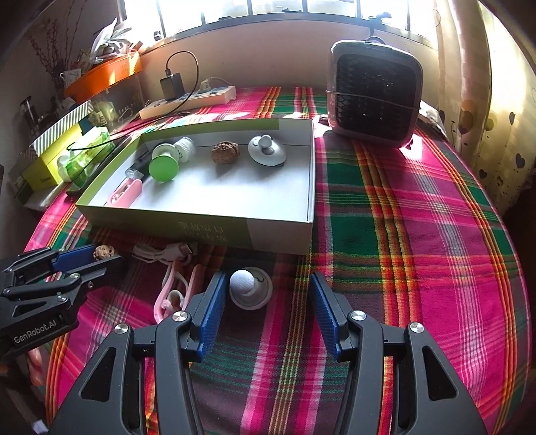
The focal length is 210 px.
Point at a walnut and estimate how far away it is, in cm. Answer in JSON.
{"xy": [226, 151], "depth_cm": 19.6}
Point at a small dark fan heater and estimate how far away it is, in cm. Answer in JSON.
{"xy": [375, 82], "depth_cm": 16.2}
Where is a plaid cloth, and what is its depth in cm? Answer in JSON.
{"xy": [410, 237], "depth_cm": 13.7}
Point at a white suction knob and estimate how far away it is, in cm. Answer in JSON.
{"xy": [250, 284], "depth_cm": 9.9}
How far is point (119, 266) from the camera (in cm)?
12.4
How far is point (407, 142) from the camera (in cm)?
19.8
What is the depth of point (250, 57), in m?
0.412
